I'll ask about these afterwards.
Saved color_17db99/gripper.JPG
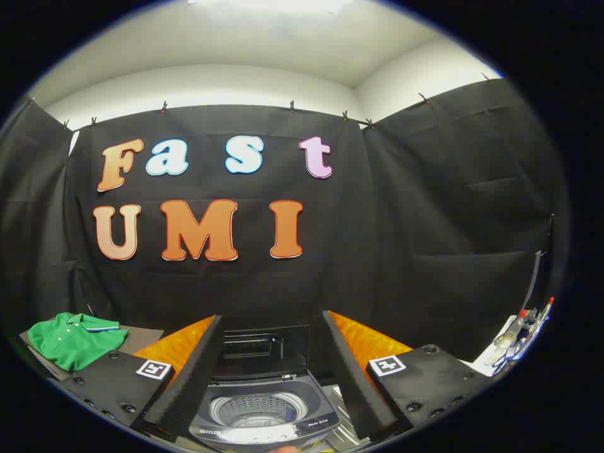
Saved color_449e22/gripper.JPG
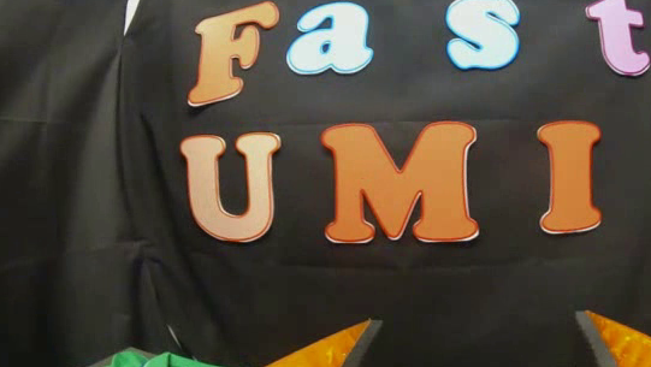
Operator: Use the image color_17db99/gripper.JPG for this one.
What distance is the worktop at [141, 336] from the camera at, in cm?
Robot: 34.6 centimeters
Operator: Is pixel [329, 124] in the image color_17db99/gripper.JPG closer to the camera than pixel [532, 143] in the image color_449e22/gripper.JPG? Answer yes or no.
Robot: no
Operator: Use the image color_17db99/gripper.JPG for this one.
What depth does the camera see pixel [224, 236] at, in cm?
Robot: 92.5 centimeters
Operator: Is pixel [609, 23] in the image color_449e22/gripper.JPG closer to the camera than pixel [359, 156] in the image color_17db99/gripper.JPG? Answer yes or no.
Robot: yes
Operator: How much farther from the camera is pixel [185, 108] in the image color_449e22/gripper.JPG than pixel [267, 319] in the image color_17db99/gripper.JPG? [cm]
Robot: 20.0 centimeters
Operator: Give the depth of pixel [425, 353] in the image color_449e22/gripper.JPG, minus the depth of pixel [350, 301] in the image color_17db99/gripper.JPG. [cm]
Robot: -16.8 centimeters
